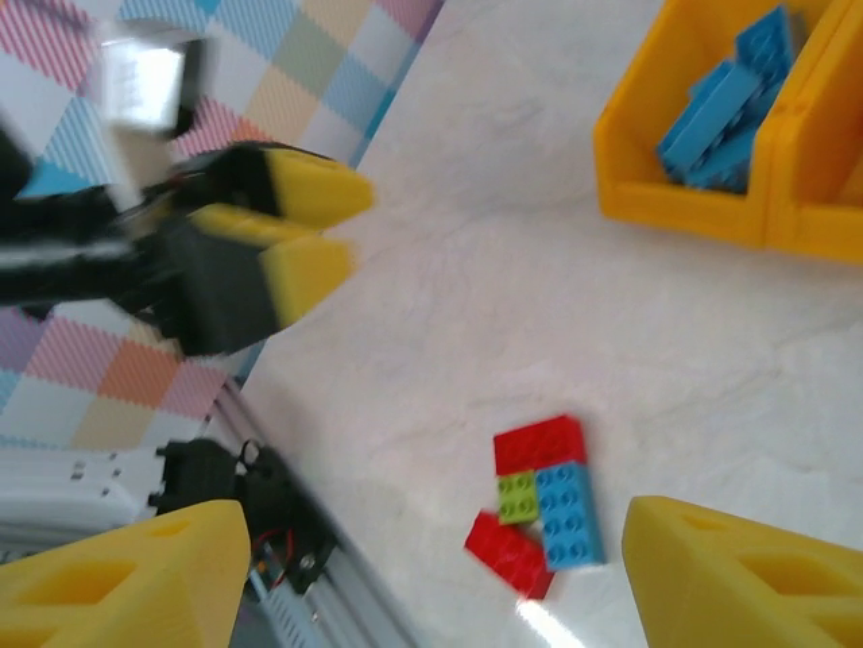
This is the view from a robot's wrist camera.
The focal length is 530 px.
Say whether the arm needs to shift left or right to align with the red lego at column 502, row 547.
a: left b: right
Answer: b: right
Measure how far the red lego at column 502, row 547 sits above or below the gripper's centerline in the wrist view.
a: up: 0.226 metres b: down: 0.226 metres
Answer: b: down: 0.226 metres
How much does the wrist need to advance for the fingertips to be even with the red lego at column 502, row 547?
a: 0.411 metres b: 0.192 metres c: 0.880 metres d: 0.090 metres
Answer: b: 0.192 metres
